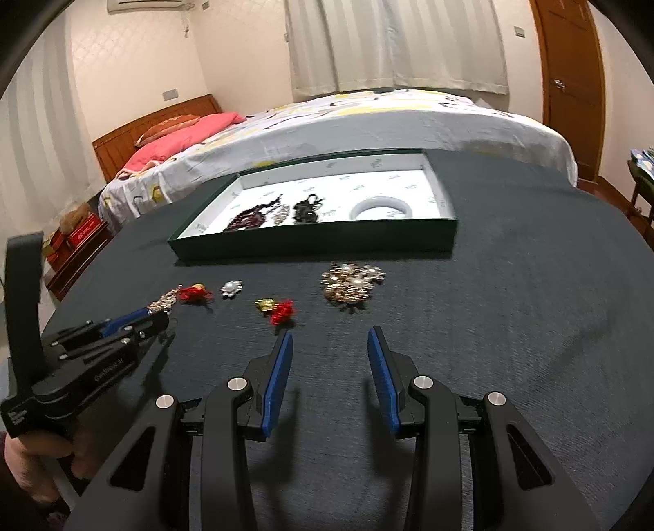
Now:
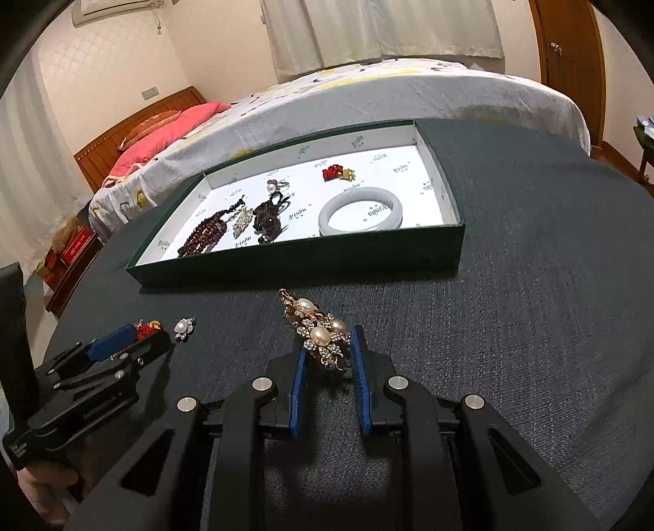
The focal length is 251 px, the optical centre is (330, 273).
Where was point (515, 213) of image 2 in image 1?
[496, 222]
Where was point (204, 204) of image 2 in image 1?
[237, 201]
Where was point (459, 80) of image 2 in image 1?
[463, 117]
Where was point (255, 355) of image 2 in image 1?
[302, 304]
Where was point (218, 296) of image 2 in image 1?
[264, 265]
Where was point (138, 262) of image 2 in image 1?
[180, 236]
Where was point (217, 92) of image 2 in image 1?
[234, 103]
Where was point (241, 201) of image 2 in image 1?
[278, 199]
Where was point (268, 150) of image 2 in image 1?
[298, 162]
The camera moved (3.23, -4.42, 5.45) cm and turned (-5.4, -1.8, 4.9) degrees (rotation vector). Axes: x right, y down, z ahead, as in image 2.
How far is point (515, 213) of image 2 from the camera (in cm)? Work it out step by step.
Same point in image 1: (496, 222)
Lens distortion: too large to triangulate
Depth ≈ 16.1 cm
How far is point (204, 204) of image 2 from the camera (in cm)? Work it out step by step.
Same point in image 1: (237, 201)
Lens distortion: too large to triangulate
Depth ≈ 33.4 cm
